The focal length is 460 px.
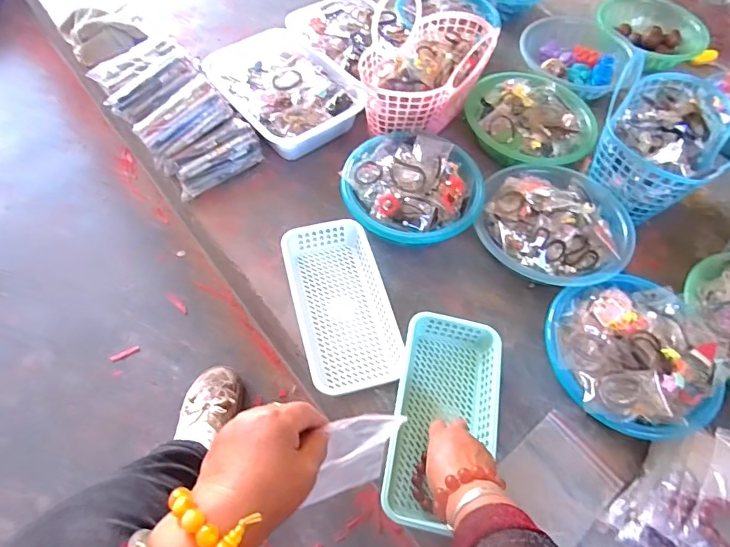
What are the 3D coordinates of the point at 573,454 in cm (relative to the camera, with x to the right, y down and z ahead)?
(27.7, 24.0, 61.8)

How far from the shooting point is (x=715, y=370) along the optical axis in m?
0.597

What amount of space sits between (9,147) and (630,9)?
1503 mm

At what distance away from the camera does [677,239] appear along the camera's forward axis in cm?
81.3

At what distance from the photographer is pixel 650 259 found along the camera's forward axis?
0.783m

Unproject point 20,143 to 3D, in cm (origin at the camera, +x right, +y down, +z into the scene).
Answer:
(-79.1, -29.8, 106.7)

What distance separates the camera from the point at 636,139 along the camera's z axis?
0.732 m

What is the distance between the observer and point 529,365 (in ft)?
2.236

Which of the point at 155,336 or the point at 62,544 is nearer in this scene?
the point at 62,544

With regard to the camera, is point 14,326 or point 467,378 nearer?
point 467,378

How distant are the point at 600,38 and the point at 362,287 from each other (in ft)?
2.760

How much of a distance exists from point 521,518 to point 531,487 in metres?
0.219

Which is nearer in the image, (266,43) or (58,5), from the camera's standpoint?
(266,43)

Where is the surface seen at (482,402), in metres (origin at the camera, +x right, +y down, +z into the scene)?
(0.160, 0.175, 0.632)

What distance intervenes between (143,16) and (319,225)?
72.0 cm

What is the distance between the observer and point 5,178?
103.2cm

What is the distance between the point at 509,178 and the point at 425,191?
17.2cm

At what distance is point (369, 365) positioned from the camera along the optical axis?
2.158 ft

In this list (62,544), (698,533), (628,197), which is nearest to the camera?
(62,544)

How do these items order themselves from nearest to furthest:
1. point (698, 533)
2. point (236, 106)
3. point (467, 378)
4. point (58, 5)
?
1. point (698, 533)
2. point (467, 378)
3. point (236, 106)
4. point (58, 5)

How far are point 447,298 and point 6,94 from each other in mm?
1174

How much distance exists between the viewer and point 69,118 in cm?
110.7

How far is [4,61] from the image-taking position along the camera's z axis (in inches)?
46.02
